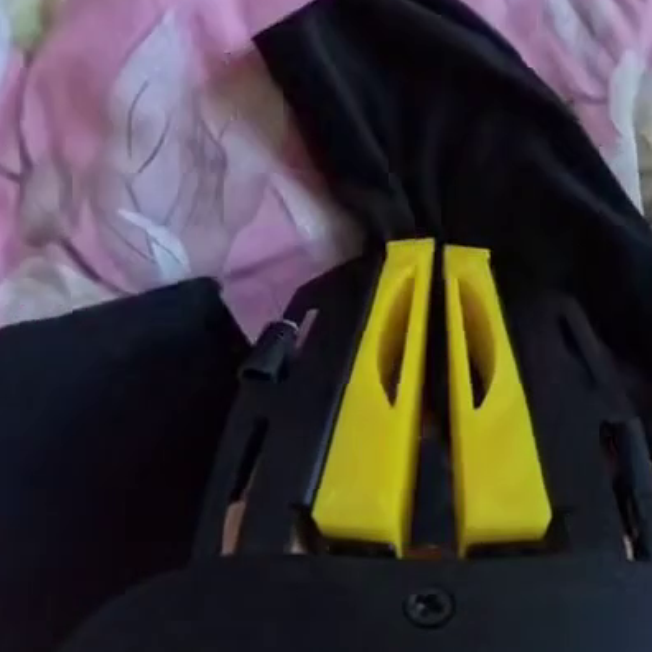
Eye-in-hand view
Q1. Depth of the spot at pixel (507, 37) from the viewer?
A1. 0.176 m.

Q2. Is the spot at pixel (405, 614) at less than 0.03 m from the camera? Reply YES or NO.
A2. NO

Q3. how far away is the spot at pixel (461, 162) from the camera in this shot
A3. The spot at pixel (461, 162) sits about 0.176 m away.

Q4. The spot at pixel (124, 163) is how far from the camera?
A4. Estimated at 0.163 m.

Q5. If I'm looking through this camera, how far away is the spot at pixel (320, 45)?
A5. Its depth is about 0.162 m.

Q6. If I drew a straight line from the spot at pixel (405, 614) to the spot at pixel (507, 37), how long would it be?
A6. approx 0.224 m

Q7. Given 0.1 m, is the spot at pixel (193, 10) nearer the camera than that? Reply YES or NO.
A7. NO

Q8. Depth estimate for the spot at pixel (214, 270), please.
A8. About 0.172 m.

